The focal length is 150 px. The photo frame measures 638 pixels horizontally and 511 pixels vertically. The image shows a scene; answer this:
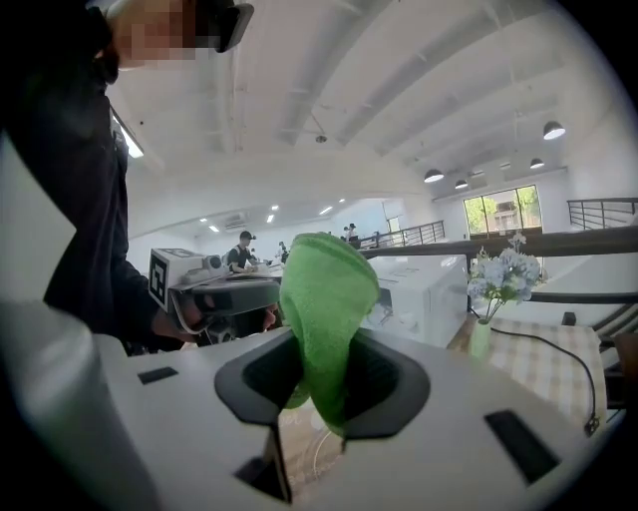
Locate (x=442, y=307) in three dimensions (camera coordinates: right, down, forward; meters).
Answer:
(0.293, 0.131, 0.298)

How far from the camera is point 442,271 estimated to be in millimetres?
328

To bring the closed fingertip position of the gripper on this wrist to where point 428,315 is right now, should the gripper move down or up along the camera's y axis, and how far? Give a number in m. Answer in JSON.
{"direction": "down", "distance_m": 0.082}

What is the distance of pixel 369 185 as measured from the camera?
12.819 ft

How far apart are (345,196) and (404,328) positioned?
3778mm

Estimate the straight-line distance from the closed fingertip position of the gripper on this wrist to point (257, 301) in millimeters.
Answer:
68

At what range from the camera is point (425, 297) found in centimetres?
26.9

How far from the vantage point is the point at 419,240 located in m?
4.886

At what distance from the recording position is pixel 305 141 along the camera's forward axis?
292.4 cm

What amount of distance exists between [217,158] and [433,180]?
4876 millimetres

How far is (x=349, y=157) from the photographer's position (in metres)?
3.601

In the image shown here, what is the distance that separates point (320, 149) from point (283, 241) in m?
2.887

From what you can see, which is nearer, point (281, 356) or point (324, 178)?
point (281, 356)

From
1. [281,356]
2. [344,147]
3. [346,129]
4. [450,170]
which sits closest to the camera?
[281,356]

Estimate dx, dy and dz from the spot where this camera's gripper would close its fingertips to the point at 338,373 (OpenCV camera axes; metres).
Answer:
(0.017, 0.022, -0.027)

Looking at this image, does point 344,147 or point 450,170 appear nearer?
point 344,147

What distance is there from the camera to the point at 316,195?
11.185ft

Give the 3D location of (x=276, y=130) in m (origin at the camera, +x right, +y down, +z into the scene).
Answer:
(-0.879, -2.405, 2.371)

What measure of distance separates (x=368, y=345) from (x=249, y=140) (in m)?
3.603

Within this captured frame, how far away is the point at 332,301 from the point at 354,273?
0.071ft

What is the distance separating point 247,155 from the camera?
2.713 metres

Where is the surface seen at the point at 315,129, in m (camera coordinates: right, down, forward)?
(-0.133, -2.585, 2.589)

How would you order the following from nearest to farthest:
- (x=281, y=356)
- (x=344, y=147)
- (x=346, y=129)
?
(x=281, y=356)
(x=346, y=129)
(x=344, y=147)

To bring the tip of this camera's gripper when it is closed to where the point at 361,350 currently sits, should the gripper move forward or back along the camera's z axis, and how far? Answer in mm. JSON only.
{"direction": "back", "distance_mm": 31}

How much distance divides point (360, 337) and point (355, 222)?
529.5 cm

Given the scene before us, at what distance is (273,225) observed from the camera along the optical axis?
460.4cm

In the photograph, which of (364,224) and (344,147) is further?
(364,224)
